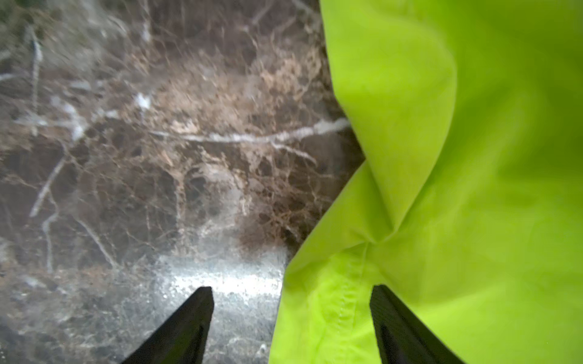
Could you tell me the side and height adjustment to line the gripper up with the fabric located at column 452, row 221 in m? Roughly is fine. right: 0.09 m, up: 0.02 m
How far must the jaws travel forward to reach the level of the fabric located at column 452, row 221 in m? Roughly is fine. 0.03 m
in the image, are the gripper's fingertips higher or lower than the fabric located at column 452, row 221 lower
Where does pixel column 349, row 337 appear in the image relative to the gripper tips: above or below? below
